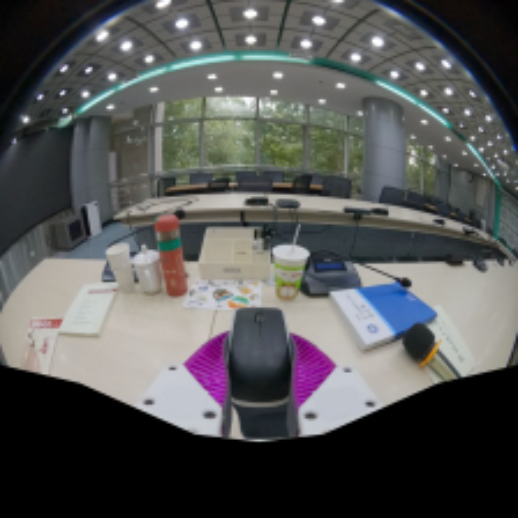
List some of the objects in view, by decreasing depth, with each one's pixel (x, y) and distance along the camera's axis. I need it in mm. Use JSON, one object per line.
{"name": "colorful sticker sheet", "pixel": [209, 294], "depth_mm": 552}
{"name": "white paper cup", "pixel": [119, 255], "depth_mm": 475}
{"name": "white paper cup", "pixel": [287, 260], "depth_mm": 470}
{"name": "red thermos bottle", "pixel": [167, 227], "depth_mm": 461}
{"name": "blue and white book", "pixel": [378, 313], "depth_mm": 435}

